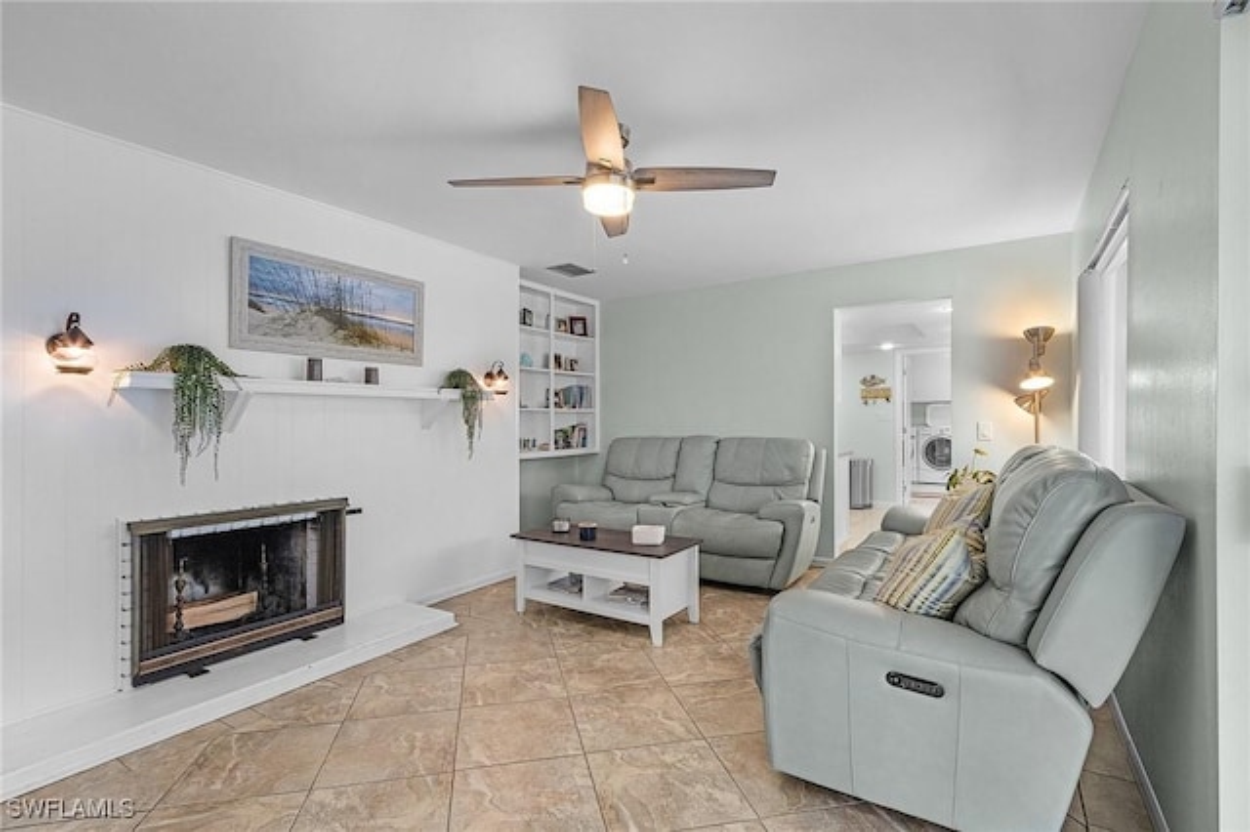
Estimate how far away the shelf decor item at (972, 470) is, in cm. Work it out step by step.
Edge pixels: (945, 484), (996, 474)
True span ≈ 36.0 cm
Span in the image = sqrt((996 - 945)^2 + (484 - 474)^2) = 52 px
Focal length ≈ 610 px
Distance = focal length * true span / span in the image = 610 * 36.0 / 52 = 422.3 cm
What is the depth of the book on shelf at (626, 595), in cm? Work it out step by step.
Edge pixels: (609, 593), (649, 602)
True span ≈ 25.2 cm
Span in the image = sqrt((649 - 609)^2 + (602 - 593)^2) = 41 px
Distance = focal length * true span / span in the image = 610 * 25.2 / 41 = 374.9 cm
